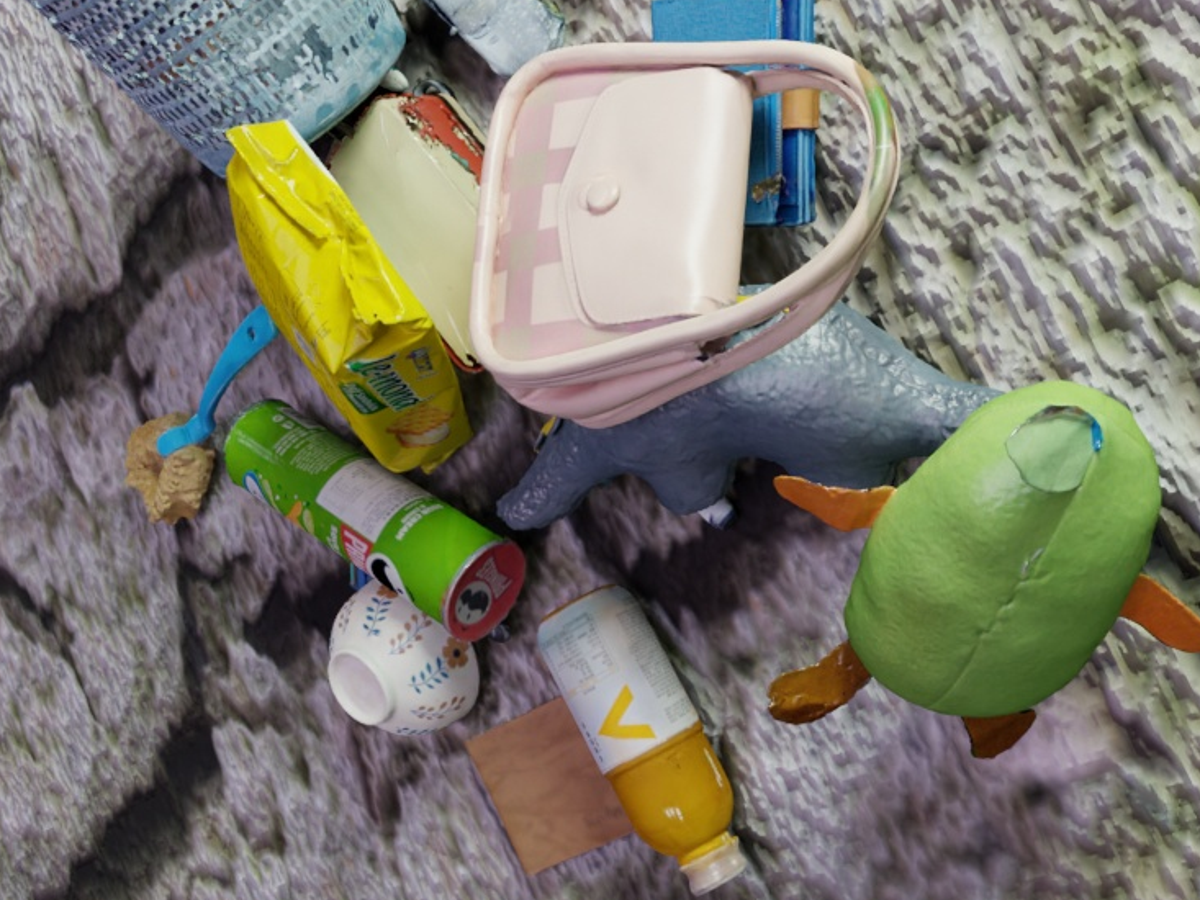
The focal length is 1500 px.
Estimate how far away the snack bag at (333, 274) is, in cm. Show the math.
Edges: (228, 134), (451, 456)
Physical span across the view: about 23.9 cm
Apparent span = sqrt((451 - 228)^2 + (456 - 134)^2) = 392 px
Distance = focal length * physical span / apparent span = 1500 * 23.9 / 392 = 91.5 cm
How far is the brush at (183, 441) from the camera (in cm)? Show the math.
Edges: (257, 305), (159, 522)
Physical span across the view: about 17.3 cm
Apparent span = sqrt((257 - 159)^2 + (522 - 305)^2) = 238 px
Distance = focal length * physical span / apparent span = 1500 * 17.3 / 238 = 109.0 cm
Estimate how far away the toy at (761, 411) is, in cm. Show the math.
Edges: (511, 529), (921, 359)
Physical span across the view: about 24.3 cm
Apparent span = sqrt((921 - 511)^2 + (529 - 359)^2) = 444 px
Distance = focal length * physical span / apparent span = 1500 * 24.3 / 444 = 82.1 cm
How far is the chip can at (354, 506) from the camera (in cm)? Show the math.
Edges: (226, 432), (513, 606)
Physical span across the view: about 22.6 cm
Apparent span = sqrt((513 - 226)^2 + (606 - 432)^2) = 336 px
Distance = focal length * physical span / apparent span = 1500 * 22.6 / 336 = 100.9 cm
